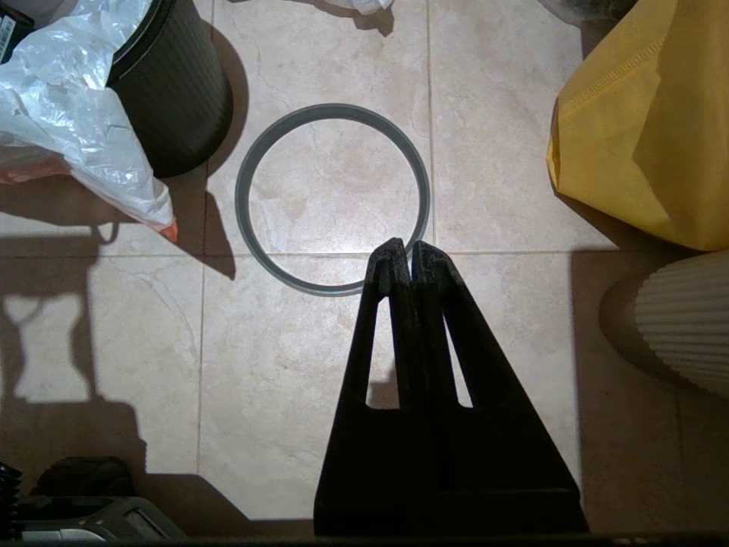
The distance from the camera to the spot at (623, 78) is 50.8 cm.
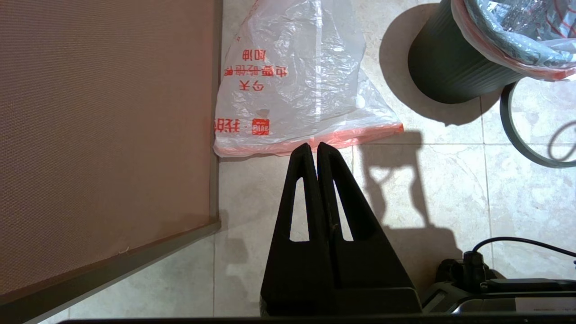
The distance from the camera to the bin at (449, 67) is 55.6 cm.
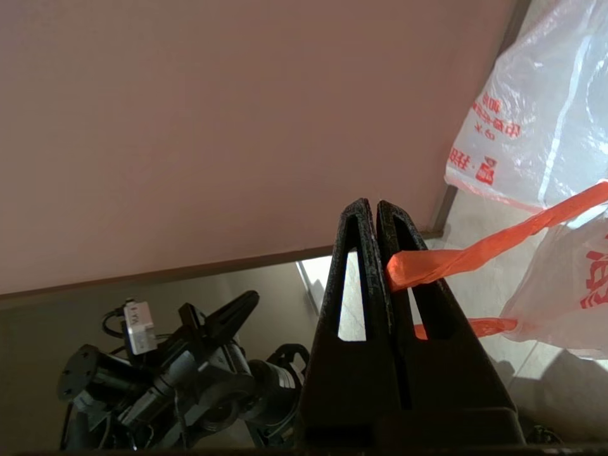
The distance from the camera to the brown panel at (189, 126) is 55.4 cm.
